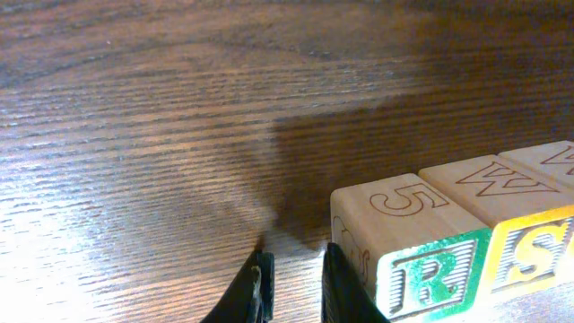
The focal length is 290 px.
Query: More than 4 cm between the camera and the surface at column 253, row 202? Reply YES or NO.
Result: YES.
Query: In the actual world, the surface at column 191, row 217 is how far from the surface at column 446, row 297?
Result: 7.3 cm.
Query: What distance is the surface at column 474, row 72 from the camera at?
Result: 8.7 cm.
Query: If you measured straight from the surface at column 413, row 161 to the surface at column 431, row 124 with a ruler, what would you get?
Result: 1.3 cm.
